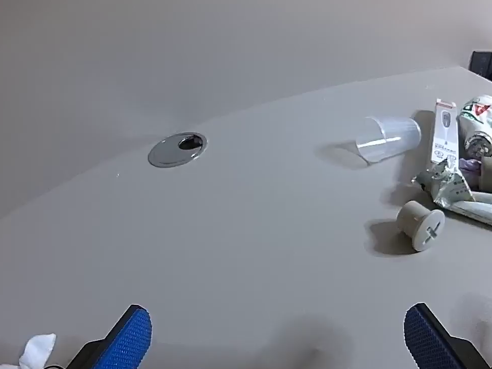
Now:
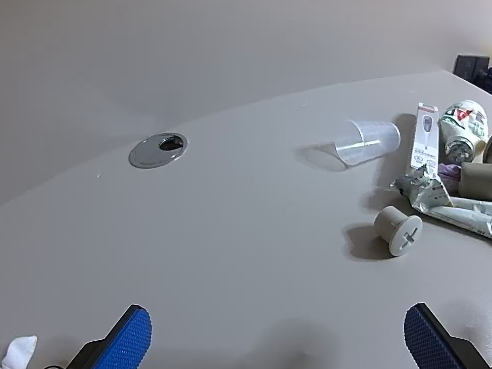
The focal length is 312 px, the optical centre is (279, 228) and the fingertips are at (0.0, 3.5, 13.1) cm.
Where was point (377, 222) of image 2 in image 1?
[400, 217]
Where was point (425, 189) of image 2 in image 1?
[446, 183]
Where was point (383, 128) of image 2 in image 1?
[403, 125]
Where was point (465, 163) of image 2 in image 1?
[485, 157]
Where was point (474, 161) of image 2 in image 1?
out of view
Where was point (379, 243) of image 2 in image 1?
[402, 238]
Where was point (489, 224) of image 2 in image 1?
out of view
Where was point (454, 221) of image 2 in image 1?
[475, 215]
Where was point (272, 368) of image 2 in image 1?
[285, 364]
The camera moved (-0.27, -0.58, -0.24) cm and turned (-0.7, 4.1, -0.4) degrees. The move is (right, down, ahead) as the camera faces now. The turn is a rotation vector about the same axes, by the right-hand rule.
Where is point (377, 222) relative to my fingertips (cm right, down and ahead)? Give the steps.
Match in image 1: (400, 217)
Lens distortion: small
Corrected for the turn = (400, 217) rotated by (0.7, -4.1, 0.4) degrees = (375, 214)
Parallax in y = 214 − 222 = -8 px, too small to triangulate
Estimated depth ≈ 21.4 cm
Right of the camera ≈ 7.0 cm
Down from the camera ≈ -0.4 cm
From the fingertips = (right, down, depth) − fingertips = (7.0, -0.4, 21.4) − (0.0, 3.5, 13.1) = (7.0, -3.9, 8.3) cm
Is that point where the fingertips would close? no
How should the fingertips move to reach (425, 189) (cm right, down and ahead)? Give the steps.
Match in image 1: (446, 183)
Lens distortion: too large to triangulate
Estimated depth ≈ 22.3 cm
Right of the camera ≈ 11.4 cm
Down from the camera ≈ -3.0 cm
From the fingertips = (right, down, depth) − fingertips = (11.4, -3.0, 22.3) − (0.0, 3.5, 13.1) = (11.4, -6.5, 9.2) cm
Is that point where the fingertips would close? no
